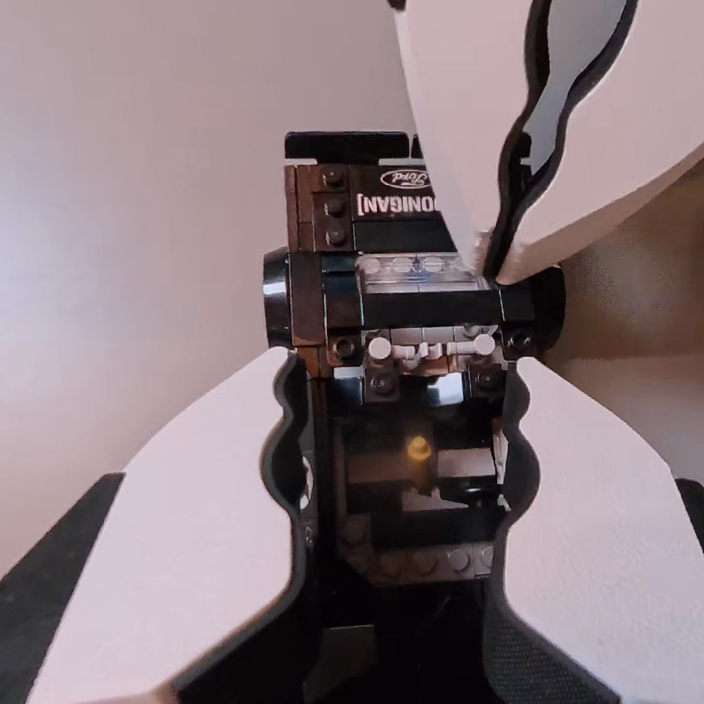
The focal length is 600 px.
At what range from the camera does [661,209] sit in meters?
0.188

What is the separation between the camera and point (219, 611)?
0.069 m

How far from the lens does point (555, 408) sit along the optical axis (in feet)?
0.341

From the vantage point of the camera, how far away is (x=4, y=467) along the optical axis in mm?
164

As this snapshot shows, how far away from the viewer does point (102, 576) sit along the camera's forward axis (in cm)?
7.5

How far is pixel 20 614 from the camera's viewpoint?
0.071 m

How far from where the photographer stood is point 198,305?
0.177m

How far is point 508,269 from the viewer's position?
0.428 feet

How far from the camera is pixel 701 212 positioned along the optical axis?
188 mm
